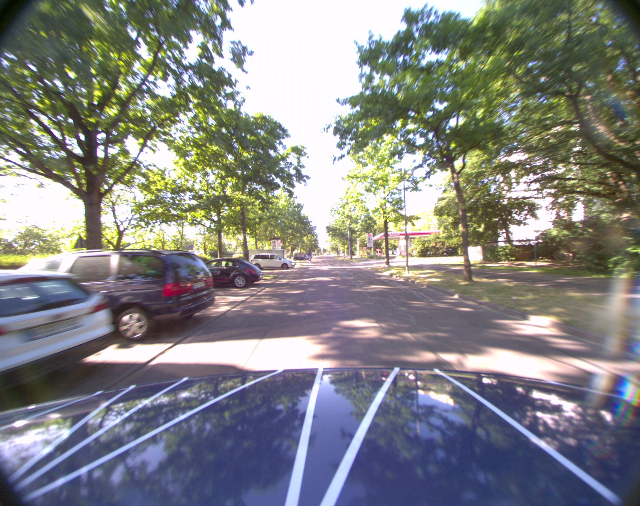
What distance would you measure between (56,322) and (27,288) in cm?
56

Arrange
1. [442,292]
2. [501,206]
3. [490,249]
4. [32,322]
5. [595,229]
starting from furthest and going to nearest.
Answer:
[490,249] > [501,206] > [595,229] > [442,292] > [32,322]

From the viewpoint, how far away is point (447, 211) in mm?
20005

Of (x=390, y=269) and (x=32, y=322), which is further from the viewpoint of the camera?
(x=390, y=269)

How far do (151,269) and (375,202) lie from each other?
1739 cm

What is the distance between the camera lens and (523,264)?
18471mm

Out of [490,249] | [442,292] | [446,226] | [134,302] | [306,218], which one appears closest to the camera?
[134,302]

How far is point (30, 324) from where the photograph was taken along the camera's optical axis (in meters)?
2.42

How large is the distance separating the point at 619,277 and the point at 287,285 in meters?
15.3

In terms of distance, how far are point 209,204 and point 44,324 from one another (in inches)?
388

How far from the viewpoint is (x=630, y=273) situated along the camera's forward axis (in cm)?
978

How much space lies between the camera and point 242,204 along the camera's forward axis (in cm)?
1340

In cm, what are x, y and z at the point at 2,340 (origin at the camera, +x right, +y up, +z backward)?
(-313, -83, -221)

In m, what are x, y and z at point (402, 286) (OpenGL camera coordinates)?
(3.90, -1.49, -10.86)

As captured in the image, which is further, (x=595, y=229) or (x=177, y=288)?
(x=595, y=229)

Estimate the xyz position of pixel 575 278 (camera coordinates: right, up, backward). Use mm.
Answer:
(10950, -993, -9663)

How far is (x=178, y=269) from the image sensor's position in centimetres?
470

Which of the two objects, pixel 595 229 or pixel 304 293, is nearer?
pixel 304 293

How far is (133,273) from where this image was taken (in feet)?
14.0

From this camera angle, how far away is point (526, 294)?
7293 mm

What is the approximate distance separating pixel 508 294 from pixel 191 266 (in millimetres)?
9714

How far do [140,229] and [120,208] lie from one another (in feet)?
7.34

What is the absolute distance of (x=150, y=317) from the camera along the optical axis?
4166 millimetres
